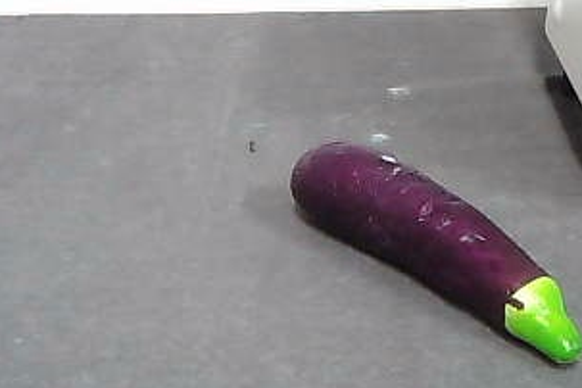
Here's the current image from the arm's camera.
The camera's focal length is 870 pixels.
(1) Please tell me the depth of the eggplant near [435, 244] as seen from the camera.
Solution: The camera is 35.9 cm from the eggplant near [435, 244].
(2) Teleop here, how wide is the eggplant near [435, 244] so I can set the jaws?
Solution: About 4.0 cm.
